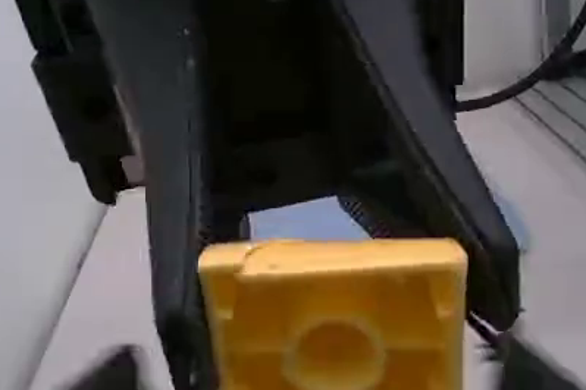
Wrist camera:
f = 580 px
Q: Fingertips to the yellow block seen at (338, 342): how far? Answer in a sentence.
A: From the end effector fingertips to the yellow block seen at (338, 342) it is 2.6 cm.
